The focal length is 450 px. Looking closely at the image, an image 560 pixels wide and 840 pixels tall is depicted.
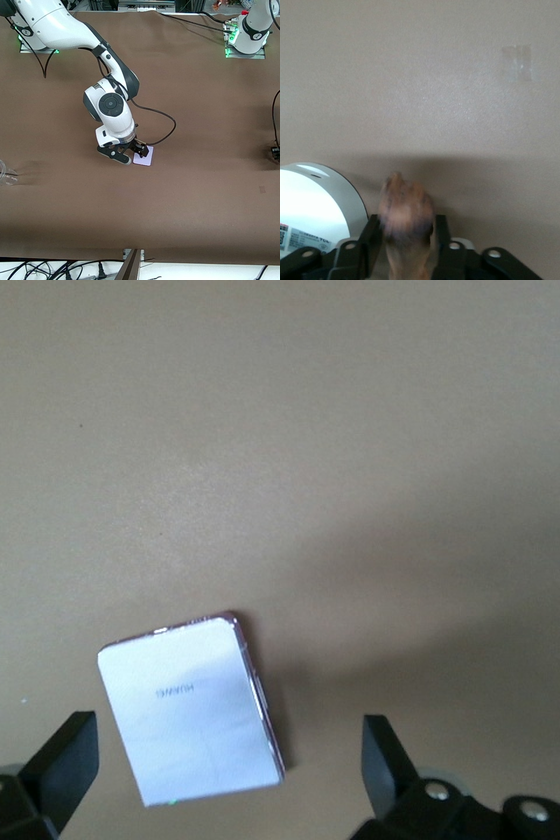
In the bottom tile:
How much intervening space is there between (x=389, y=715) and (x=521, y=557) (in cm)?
9.6

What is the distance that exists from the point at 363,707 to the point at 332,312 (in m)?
0.188

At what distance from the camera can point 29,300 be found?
0.226 meters

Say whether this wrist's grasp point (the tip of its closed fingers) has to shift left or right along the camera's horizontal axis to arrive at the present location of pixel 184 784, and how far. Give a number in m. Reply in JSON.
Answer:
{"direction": "left", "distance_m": 0.030}

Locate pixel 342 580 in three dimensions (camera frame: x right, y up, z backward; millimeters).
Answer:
(30, -10, -218)

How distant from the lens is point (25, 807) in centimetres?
9.8

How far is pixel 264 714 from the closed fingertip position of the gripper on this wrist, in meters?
0.053

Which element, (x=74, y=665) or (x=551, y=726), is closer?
(x=551, y=726)

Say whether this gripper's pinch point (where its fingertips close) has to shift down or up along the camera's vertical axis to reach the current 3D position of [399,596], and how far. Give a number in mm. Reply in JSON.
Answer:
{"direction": "up", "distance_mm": 43}

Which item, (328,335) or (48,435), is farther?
(48,435)

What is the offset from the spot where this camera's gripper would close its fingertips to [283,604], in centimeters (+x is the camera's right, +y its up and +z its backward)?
(1.8, 3.9, -5.9)

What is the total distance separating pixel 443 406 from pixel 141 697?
198mm

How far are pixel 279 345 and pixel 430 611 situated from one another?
0.473 feet

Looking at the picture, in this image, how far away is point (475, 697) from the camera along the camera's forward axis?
0.704 feet

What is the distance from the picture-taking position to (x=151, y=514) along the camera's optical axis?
0.227m

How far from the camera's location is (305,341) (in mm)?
211

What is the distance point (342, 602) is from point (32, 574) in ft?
0.543

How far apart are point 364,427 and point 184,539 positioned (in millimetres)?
102

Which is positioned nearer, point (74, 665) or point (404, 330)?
point (404, 330)

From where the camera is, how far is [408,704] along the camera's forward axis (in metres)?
0.219

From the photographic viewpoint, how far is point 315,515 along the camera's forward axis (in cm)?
21.7

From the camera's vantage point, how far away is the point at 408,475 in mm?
211

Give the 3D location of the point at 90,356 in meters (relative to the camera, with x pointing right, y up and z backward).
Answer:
(-0.096, 0.103, -0.224)

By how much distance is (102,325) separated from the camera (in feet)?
0.730

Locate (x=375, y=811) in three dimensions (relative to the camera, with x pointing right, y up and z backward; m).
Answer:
(0.028, -0.074, -0.132)
